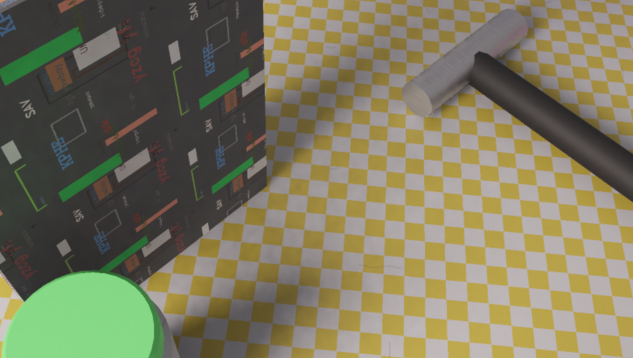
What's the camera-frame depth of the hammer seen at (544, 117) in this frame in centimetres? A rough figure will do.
45 centimetres
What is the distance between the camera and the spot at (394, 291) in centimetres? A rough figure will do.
40 centimetres
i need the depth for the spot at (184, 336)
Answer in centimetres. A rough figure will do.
38 centimetres
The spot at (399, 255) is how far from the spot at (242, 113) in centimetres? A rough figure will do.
13 centimetres
